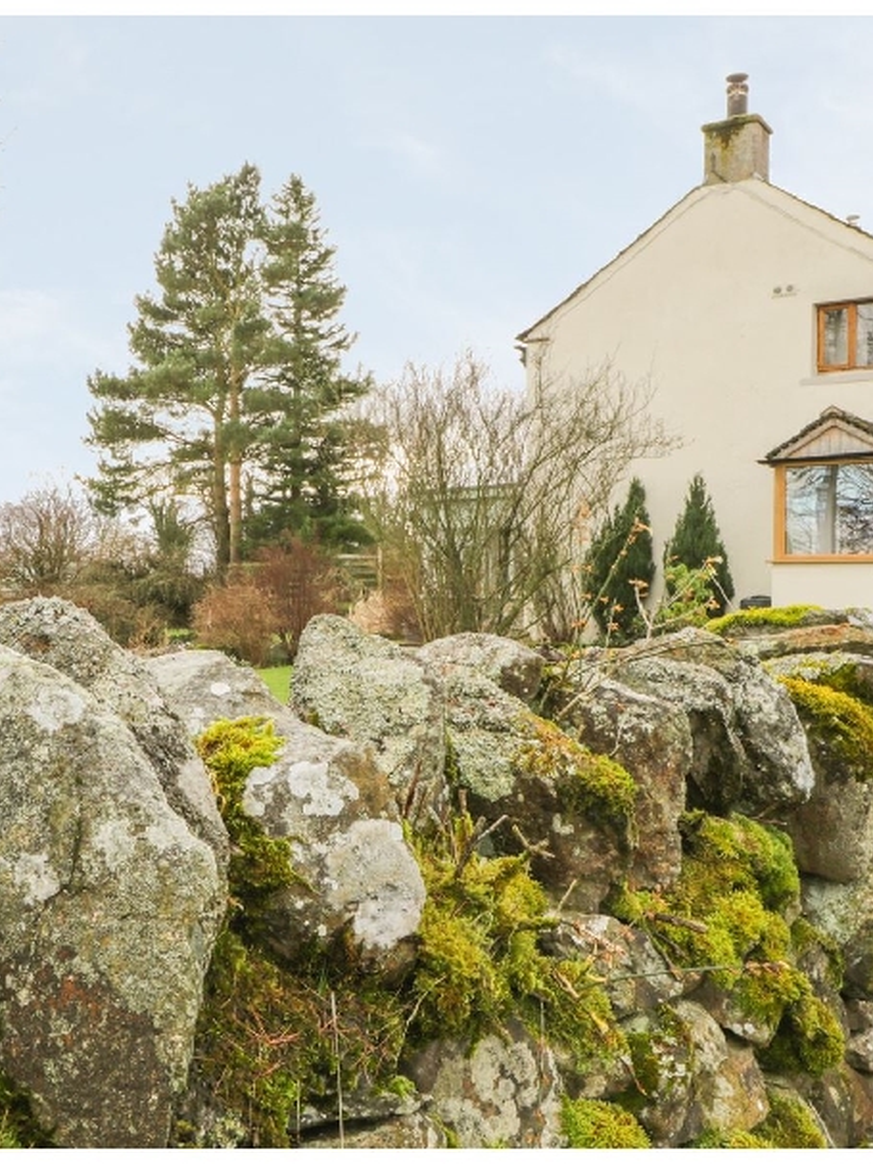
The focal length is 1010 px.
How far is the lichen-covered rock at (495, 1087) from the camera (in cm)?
217.0
